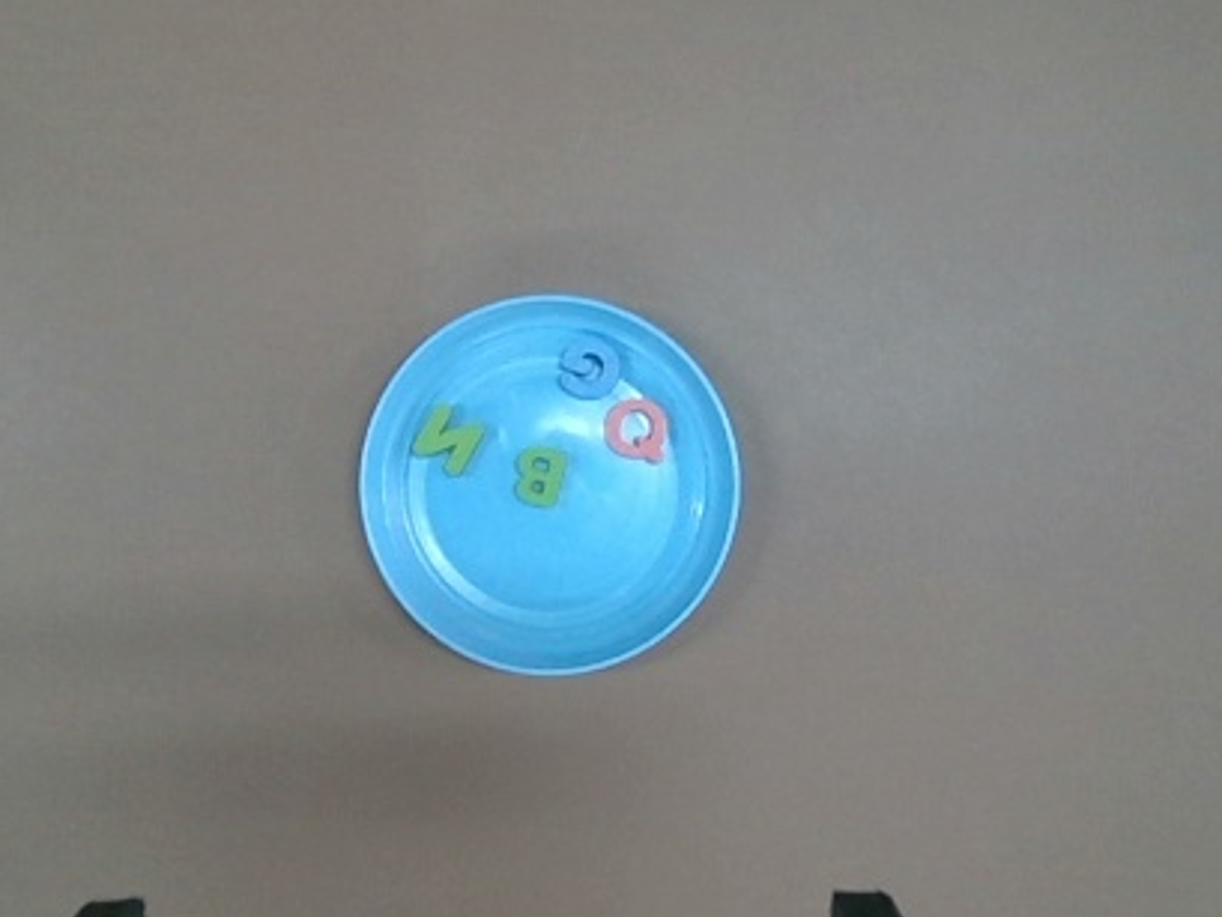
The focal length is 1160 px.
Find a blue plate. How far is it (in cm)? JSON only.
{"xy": [548, 467], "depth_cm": 62.2}
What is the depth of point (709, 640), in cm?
62.4
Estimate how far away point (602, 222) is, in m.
0.623
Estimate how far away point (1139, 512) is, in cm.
61.1
